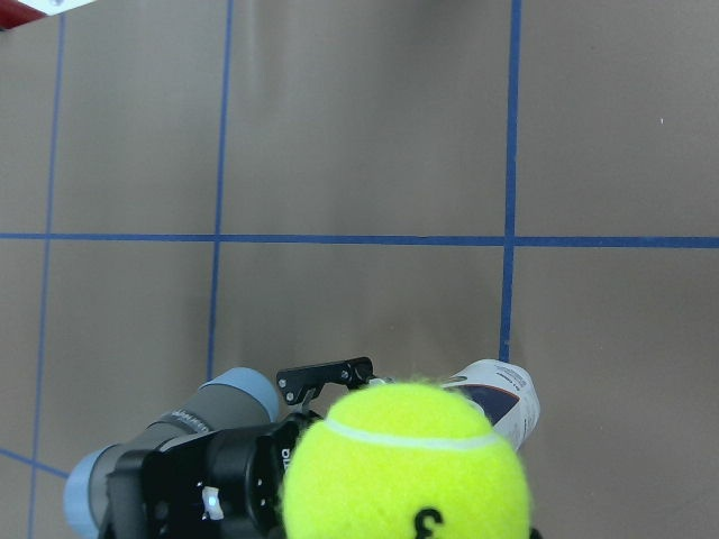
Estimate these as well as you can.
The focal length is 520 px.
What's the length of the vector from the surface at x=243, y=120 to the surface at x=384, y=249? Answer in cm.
They're about 28.2 centimetres apart.
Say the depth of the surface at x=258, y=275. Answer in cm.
Close to 68.9 centimetres.
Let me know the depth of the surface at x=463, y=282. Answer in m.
About 0.554 metres.
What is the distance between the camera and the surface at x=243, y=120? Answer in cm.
Roughly 70.8 centimetres from the viewpoint.
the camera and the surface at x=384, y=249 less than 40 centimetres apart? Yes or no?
No.
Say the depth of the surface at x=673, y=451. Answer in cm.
It's roughly 45.8 centimetres from the lens.
